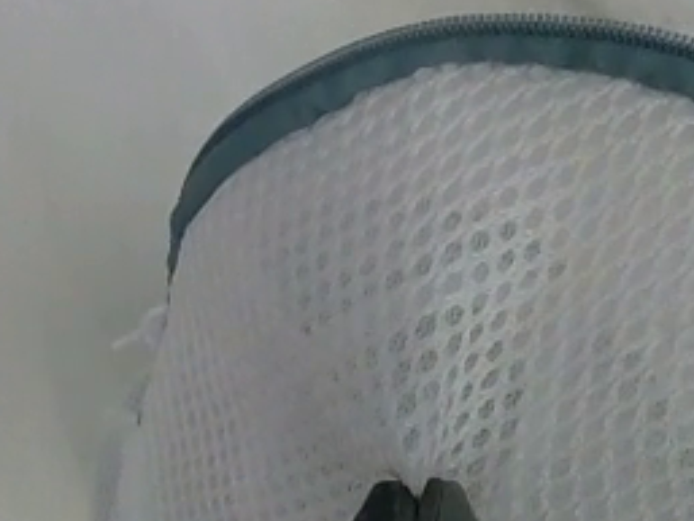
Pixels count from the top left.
The distance between the lens and the point at (495, 284) is 14.6 centimeters.
In this image, the depth of the point at (206, 22) is roughly 39.2 centimeters.
Along the camera's viewing axis, the point at (433, 76) is 14.9 centimeters out.
Relative to the camera, the point at (228, 60) sits at a depth of 39.1 centimeters.
Relative to the camera, the point at (238, 44) sits at a depth of 39.2 centimeters.
